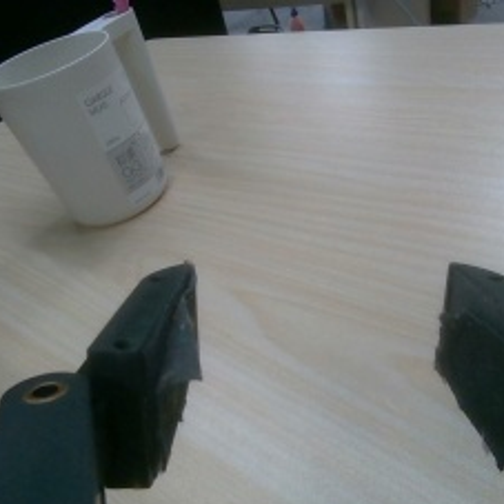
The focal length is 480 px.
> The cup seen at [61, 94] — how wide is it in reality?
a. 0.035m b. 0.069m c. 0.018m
b
